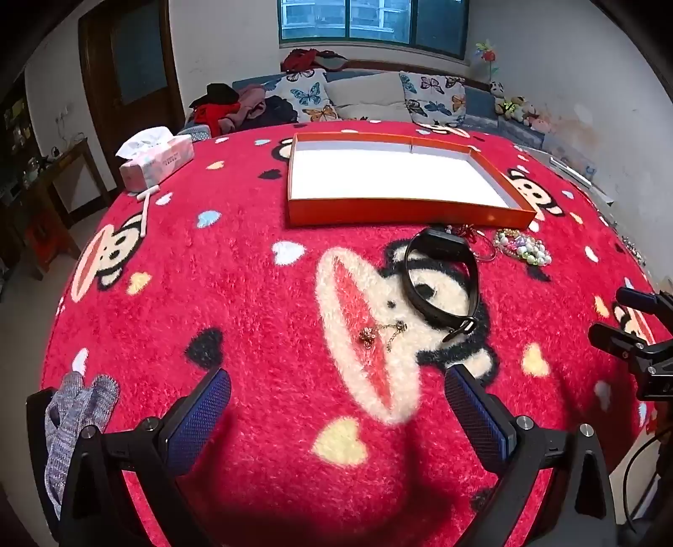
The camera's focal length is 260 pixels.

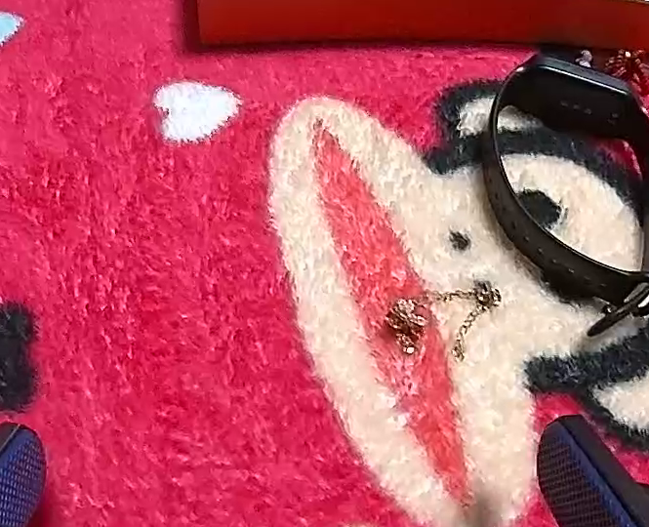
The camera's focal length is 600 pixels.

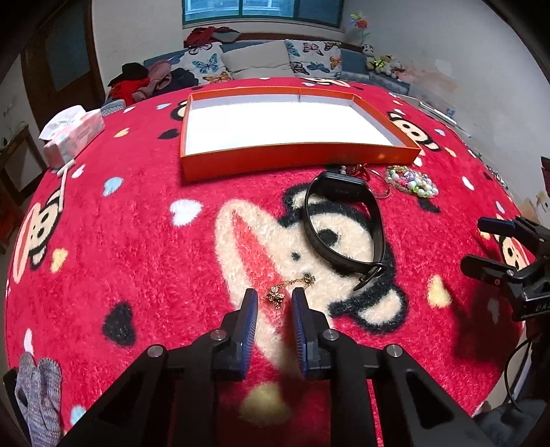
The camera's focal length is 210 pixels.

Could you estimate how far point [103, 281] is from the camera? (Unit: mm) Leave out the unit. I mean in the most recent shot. 124
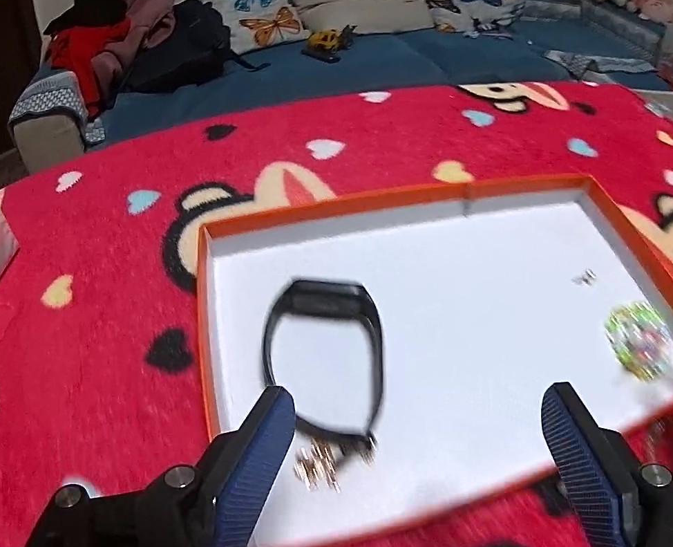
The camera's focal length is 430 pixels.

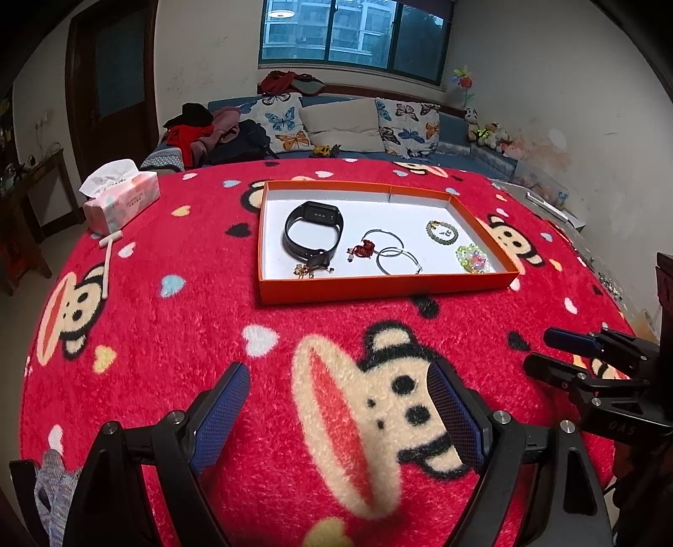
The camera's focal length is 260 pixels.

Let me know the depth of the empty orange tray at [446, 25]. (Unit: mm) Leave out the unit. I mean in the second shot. 221
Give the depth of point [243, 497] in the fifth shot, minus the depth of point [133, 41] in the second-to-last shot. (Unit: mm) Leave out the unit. -970
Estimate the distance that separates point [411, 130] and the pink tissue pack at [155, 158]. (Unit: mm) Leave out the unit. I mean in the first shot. 485
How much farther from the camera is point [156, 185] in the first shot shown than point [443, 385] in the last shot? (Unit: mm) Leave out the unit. 212
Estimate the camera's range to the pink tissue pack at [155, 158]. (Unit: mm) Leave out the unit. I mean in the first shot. 292
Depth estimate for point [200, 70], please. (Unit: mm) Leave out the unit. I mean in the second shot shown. 210
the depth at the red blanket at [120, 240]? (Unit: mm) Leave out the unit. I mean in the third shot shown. 145
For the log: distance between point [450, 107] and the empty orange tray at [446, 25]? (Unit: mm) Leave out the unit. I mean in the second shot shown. 41
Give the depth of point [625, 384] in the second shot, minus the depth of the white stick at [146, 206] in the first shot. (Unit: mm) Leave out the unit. -124
